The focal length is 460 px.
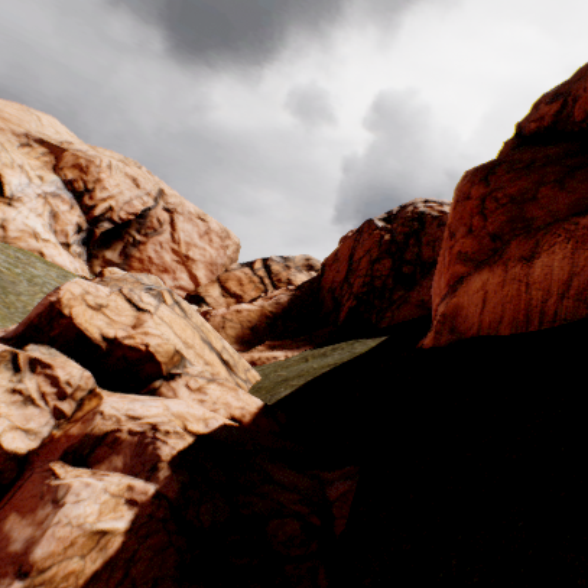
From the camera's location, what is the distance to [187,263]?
63.3 meters

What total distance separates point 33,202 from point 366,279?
120 feet

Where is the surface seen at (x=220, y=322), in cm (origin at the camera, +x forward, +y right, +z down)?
(3403, -548, 209)

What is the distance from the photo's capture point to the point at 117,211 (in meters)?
56.2

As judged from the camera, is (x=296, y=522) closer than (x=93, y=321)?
Yes

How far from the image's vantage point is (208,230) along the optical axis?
66832 mm

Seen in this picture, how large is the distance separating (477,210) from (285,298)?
25.4m

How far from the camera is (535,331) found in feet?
39.8

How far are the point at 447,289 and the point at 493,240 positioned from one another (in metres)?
2.59

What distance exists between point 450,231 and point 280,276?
5036 cm

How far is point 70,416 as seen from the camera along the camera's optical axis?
12966 mm

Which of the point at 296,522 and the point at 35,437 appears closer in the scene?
the point at 296,522

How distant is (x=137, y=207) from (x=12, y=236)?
56.7 ft

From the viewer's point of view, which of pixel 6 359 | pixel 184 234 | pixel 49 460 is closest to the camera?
pixel 49 460

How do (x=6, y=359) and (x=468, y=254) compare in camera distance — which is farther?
(x=468, y=254)

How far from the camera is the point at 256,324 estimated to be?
3504 centimetres

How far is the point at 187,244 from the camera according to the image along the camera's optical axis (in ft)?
209

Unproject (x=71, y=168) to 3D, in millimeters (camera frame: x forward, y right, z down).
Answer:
(53099, -26064, -14755)

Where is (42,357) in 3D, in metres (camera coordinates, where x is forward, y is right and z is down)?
(14.51, -8.00, 2.00)

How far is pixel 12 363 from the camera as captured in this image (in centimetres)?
1337

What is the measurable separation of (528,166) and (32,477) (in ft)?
50.7

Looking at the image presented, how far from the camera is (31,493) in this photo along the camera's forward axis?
9.35 metres

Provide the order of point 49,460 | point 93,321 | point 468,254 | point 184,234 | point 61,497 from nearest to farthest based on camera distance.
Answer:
point 61,497, point 49,460, point 468,254, point 93,321, point 184,234
